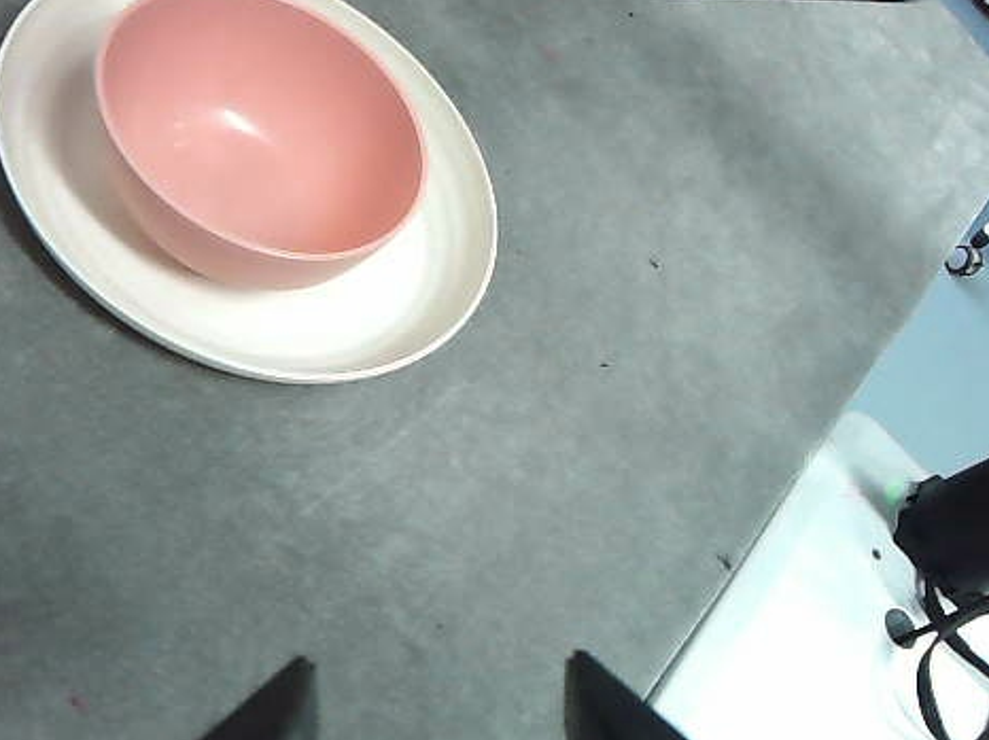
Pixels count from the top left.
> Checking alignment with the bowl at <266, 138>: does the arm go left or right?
My answer: left.
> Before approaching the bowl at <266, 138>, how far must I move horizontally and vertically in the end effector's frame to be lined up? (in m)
It's 0.077 m to the left and 0.053 m up.
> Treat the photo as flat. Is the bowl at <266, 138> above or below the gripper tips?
In the photo, the bowl at <266, 138> is above the gripper tips.
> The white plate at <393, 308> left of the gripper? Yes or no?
yes
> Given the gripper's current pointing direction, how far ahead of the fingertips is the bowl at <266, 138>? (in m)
Close to 0.326 m.
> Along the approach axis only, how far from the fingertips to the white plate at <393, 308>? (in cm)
I'd say 29.8 cm.
